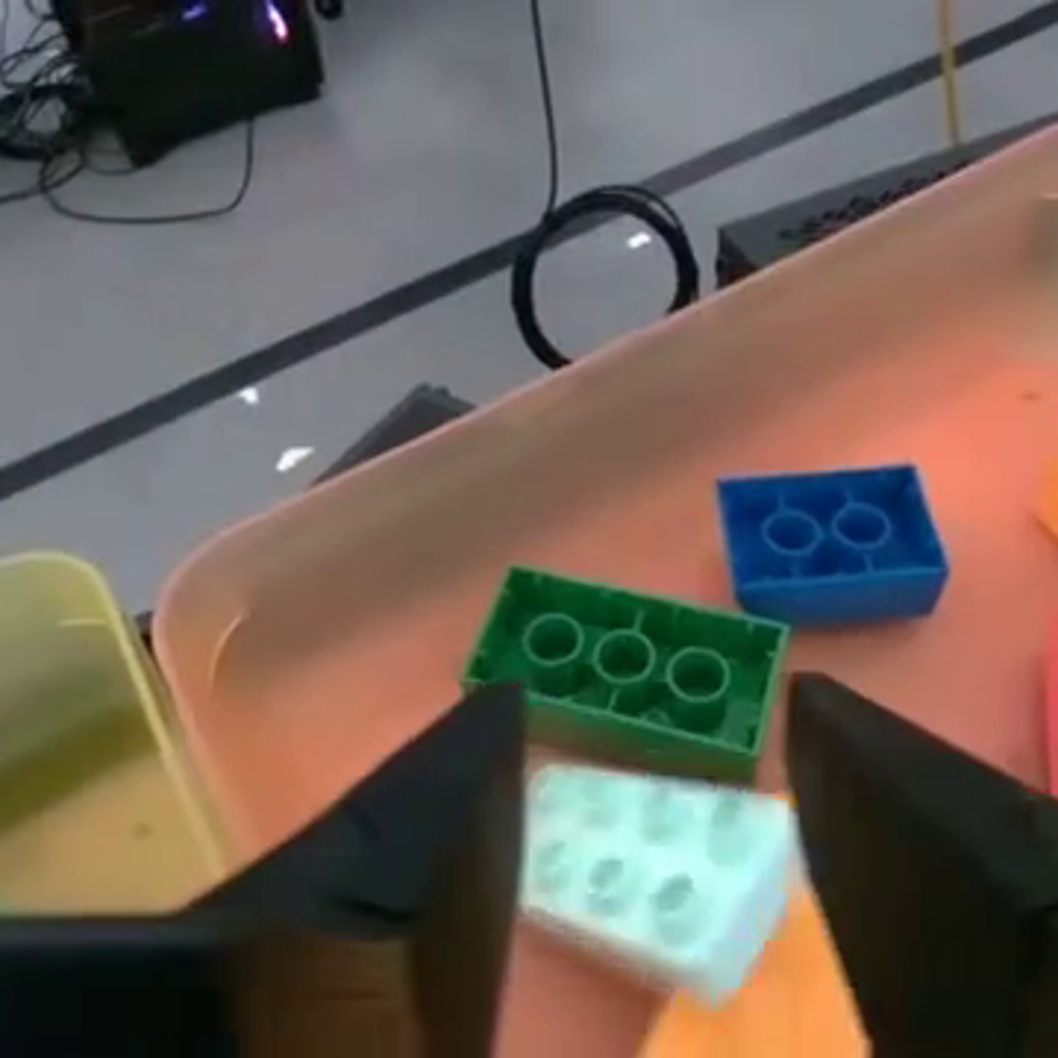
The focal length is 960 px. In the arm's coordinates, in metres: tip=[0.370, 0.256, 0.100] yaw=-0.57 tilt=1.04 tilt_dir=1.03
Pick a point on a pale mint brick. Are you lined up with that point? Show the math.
Pale mint brick: pixel (642, 865)
Where the gripper would land if it went straight down: (637, 907)
Error right in the picture ≈ 0.001 m
Error up in the picture ≈ 0.009 m
Picture right, in the arm's axes = (cos(yaw), sin(yaw)) = (cos(-0.57), sin(-0.57)) = (0.842, -0.540)
Picture up, in the arm's axes = (-sin(yaw), cos(yaw)) = (0.540, 0.842)
Move = error right · picture right + error up · picture up = 0.001 · (0.842, -0.540) + 0.009 · (0.540, 0.842) = (0.006, 0.007) m
Target = tip + move = (0.370, 0.256) + (0.006, 0.007) = (0.376, 0.263) m
Length of the move = √(0.006² + 0.007²) = 0.009 m
Lined up (within 0.02 m)? 0.009 < 0.02, so yes
